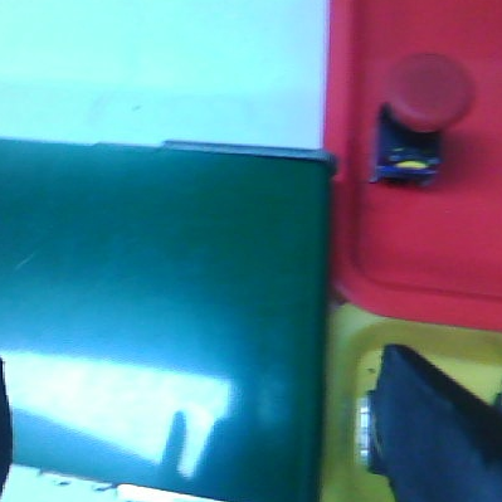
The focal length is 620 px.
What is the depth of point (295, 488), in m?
0.237
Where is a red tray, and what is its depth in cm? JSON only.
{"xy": [488, 247], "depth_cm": 32.8}
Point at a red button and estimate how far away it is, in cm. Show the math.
Position in the image: (429, 89)
Edge pixels: (429, 54), (429, 131)
Apparent size = 131 − 54 = 77 px
Actual size ≈ 3.7 cm
Distance = focal length × actual size ÷ apparent size = 620 × 3.7 ÷ 77 = 29.8 cm
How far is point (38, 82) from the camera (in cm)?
39.5
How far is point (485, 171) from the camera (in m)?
0.343
